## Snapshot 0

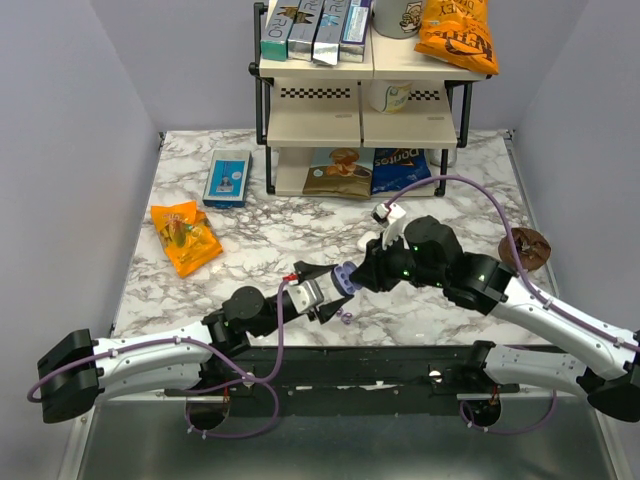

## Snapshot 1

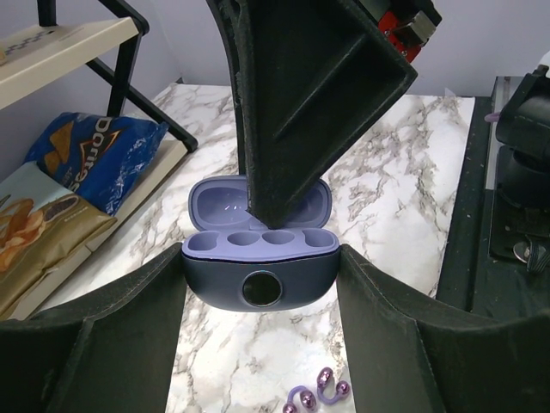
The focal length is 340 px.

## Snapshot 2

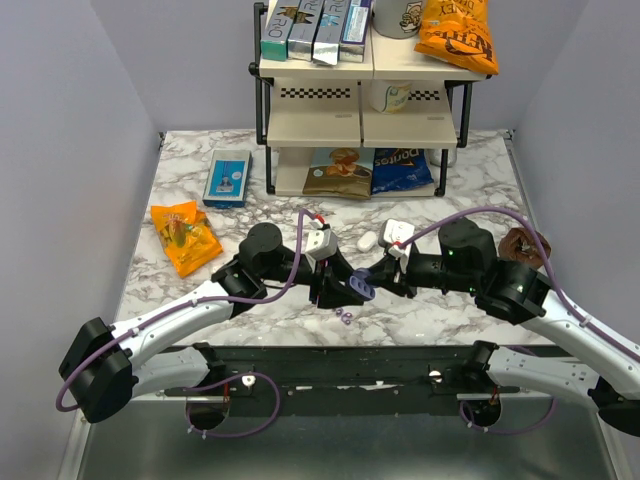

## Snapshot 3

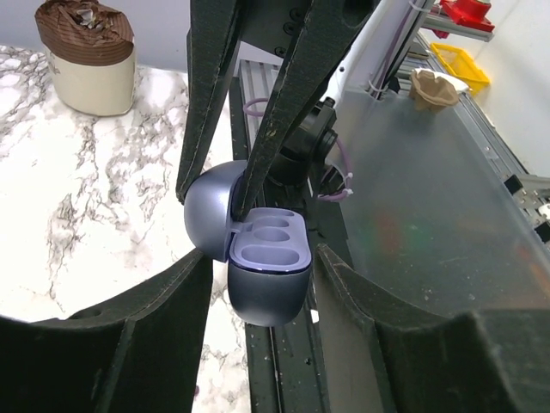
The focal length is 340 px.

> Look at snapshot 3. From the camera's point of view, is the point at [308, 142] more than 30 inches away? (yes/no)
No.
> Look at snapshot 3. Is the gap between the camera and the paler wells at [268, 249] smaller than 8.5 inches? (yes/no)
Yes.
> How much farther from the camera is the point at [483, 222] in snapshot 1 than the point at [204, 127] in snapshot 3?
11.0 inches.
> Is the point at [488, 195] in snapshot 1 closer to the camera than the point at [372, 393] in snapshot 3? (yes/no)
No.
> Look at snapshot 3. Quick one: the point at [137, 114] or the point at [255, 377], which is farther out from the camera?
The point at [137, 114].
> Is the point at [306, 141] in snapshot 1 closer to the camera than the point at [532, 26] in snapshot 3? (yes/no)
Yes.
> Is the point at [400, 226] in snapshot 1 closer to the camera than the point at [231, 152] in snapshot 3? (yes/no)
Yes.
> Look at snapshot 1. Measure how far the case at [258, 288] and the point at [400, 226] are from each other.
12.8 inches.
